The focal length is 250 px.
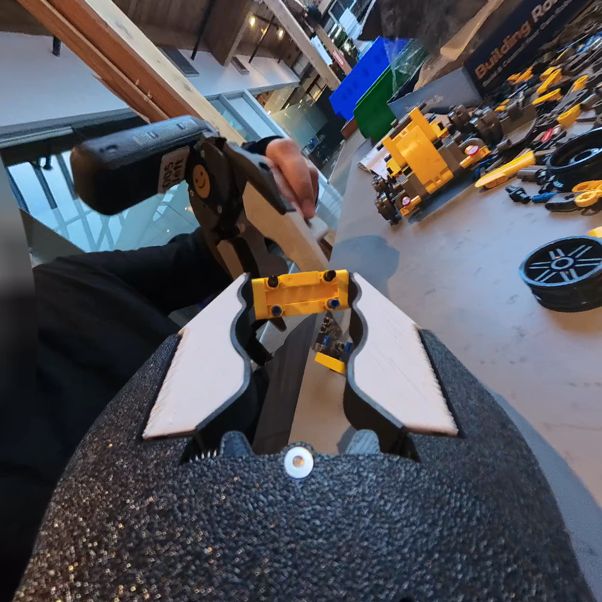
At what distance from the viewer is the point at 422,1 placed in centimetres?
42.8

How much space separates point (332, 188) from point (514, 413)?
536.9 centimetres

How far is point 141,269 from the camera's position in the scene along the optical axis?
1.382 feet

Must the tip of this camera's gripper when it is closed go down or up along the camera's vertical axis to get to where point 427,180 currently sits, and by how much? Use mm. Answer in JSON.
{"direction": "up", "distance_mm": 103}

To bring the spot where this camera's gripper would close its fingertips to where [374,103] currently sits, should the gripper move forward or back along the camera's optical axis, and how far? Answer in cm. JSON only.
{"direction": "forward", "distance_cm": 49.0}

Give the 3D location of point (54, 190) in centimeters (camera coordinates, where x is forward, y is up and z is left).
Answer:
(239.2, 104.4, 233.2)

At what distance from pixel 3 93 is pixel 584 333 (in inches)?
128.29

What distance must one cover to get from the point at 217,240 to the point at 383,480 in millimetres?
229

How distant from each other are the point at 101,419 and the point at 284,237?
14.3cm

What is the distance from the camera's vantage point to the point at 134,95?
3.196 feet

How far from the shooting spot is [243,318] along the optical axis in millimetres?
101

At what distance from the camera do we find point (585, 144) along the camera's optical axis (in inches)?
6.05

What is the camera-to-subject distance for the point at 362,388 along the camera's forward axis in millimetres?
72

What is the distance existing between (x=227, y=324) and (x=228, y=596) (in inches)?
2.77

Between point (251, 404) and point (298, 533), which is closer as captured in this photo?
point (298, 533)

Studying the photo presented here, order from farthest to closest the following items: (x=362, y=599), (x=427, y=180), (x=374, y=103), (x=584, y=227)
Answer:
(x=374, y=103) > (x=427, y=180) > (x=584, y=227) > (x=362, y=599)

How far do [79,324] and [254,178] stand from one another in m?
0.320

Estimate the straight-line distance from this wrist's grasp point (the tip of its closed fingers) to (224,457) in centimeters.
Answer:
11.0

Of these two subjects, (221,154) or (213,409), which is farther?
(221,154)

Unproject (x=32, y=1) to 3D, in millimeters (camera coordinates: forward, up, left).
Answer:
(864, 1024, 919)

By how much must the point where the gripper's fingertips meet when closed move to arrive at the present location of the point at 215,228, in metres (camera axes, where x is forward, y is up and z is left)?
(0.076, 0.052, 0.077)

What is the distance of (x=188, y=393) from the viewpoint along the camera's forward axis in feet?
0.229

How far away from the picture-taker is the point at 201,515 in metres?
0.044

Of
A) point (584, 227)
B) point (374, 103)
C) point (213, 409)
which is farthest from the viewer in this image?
point (374, 103)

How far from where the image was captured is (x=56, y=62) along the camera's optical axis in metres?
2.273

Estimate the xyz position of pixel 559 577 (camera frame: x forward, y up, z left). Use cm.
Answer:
(4.1, -4.5, -4.2)
